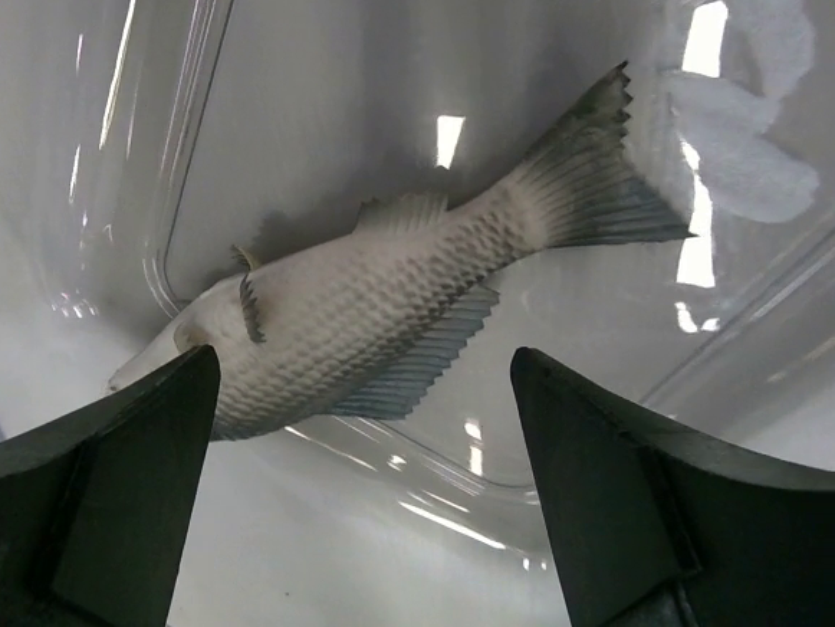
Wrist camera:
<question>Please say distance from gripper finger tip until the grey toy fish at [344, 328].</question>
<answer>0.022 metres</answer>
